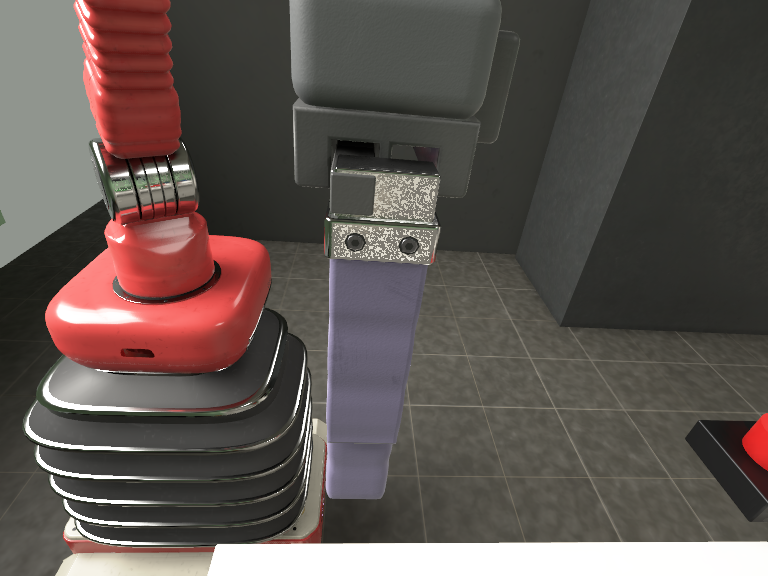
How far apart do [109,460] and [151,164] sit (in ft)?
1.816

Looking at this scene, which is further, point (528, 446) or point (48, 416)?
point (528, 446)

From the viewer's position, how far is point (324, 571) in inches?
12.18

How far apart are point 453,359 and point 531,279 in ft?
3.113

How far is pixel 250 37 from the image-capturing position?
2.061 metres

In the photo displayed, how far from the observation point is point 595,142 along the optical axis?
6.232 ft

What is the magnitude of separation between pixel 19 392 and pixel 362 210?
1989 mm

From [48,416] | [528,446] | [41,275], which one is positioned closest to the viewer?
[48,416]

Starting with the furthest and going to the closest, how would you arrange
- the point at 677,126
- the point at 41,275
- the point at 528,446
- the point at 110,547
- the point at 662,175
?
the point at 41,275
the point at 662,175
the point at 677,126
the point at 528,446
the point at 110,547

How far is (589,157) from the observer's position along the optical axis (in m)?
1.943

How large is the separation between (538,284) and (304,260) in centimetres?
140.9

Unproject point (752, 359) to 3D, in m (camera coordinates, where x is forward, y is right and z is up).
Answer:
(2.049, 1.849, -0.359)

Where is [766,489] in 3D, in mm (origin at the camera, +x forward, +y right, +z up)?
(365, 341, -180)

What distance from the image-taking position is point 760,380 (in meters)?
1.919

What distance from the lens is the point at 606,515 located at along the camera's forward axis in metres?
1.302

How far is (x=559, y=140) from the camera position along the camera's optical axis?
223.8 cm

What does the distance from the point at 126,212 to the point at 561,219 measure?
207.7 cm

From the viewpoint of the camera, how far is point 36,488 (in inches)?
48.12

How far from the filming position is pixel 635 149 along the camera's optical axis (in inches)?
65.06

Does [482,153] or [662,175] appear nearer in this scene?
[662,175]

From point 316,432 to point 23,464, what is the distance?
922 mm

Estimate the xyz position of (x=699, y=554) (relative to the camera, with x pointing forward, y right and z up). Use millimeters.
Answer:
(343, 265, -224)

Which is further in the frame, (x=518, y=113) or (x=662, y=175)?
(x=518, y=113)
